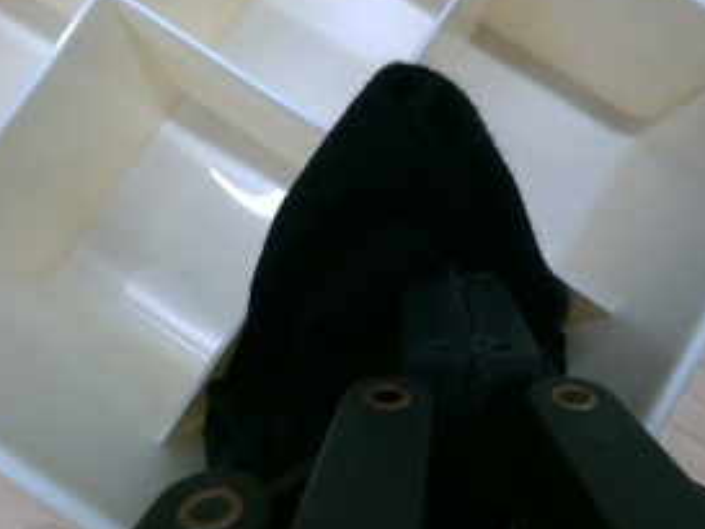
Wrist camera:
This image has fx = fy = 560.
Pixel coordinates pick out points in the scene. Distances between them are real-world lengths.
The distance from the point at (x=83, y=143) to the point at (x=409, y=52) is 8.5 centimetres.
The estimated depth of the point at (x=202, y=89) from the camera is 13.6 centimetres.
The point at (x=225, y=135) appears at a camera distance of 15.3 centimetres.
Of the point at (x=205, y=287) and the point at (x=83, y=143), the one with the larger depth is the point at (x=205, y=287).
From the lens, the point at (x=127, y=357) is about 14.7 centimetres away.
